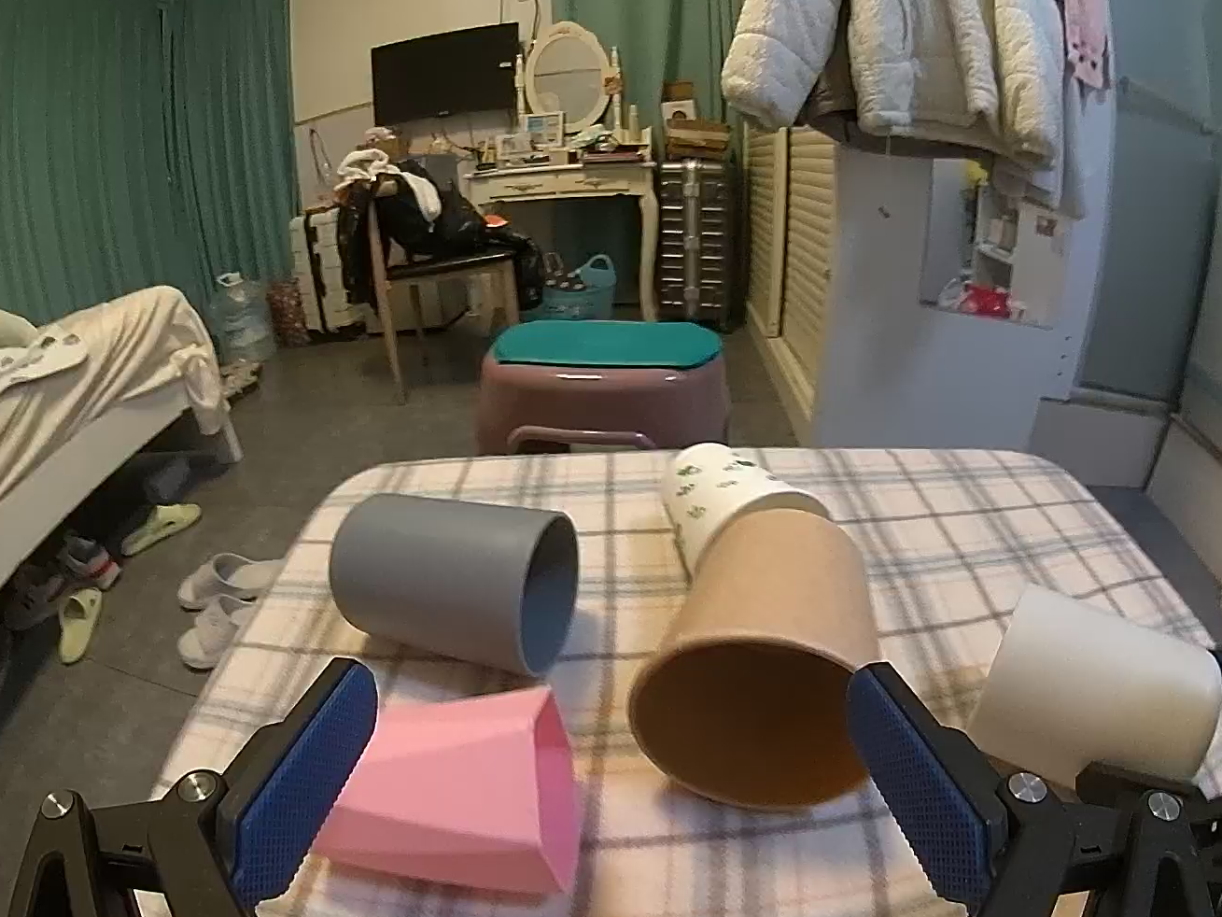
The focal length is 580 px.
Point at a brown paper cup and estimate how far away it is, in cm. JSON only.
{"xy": [737, 708], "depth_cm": 21.4}
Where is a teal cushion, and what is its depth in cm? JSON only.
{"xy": [571, 345], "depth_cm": 74.4}
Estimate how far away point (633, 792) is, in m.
0.20
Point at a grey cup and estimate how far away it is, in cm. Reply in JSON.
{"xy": [452, 577], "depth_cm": 21.6}
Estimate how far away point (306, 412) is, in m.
1.76
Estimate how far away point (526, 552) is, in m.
0.21
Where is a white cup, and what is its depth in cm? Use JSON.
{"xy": [711, 484], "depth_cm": 26.2}
